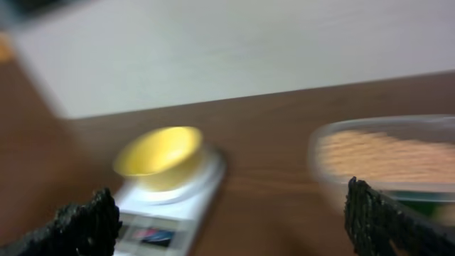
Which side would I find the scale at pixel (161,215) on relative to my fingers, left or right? Left
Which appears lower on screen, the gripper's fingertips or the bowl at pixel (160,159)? The gripper's fingertips
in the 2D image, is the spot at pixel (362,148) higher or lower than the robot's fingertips Higher
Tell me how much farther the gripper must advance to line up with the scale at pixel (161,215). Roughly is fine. 17 centimeters
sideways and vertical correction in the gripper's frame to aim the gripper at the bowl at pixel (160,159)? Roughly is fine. 12 centimeters to the left, then 15 centimeters down
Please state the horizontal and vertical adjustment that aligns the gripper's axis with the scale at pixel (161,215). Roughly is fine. 9 centimeters to the left, then 18 centimeters down
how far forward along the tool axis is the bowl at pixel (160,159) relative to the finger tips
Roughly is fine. 27 centimeters
